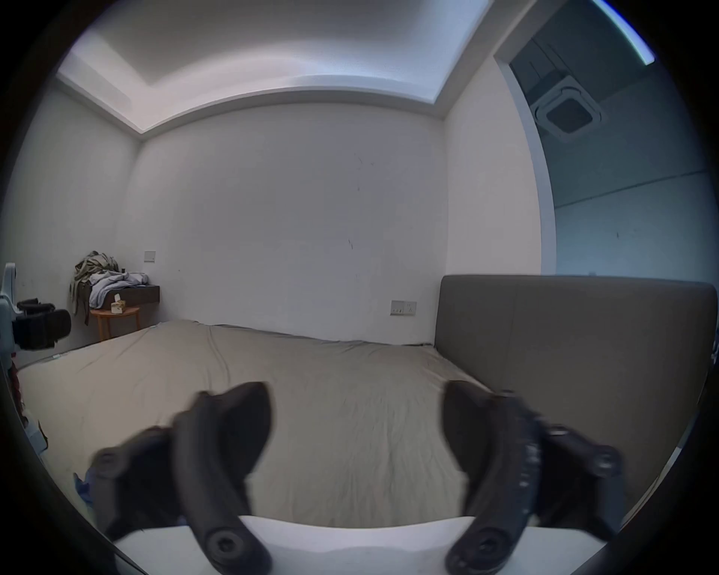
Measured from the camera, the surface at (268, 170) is four feet away.
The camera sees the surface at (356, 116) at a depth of four feet.
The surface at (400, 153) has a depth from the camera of four feet.
